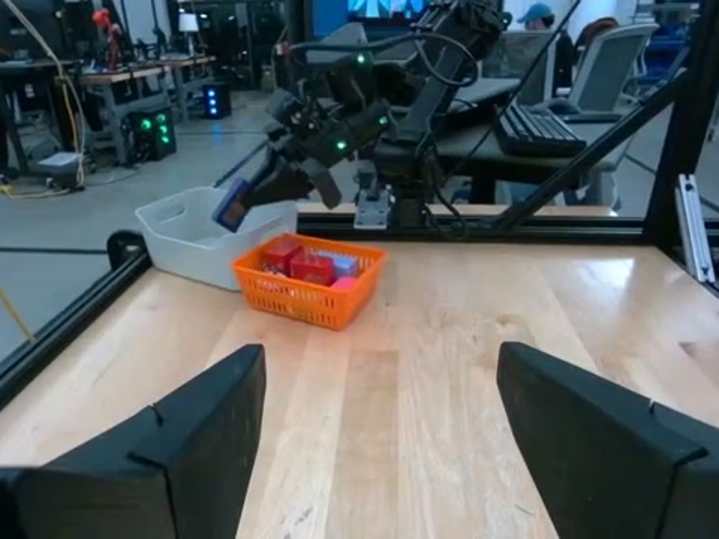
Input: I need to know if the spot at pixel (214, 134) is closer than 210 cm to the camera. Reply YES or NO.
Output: NO.
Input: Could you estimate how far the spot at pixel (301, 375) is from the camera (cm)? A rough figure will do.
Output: 46 cm.
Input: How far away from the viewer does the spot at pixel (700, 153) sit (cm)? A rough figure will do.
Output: 65 cm.
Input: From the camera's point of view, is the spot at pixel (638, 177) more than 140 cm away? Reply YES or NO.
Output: YES.
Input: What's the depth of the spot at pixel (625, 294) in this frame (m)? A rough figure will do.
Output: 0.59 m.
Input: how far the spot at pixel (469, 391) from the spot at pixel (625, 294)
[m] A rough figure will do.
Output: 0.28 m.
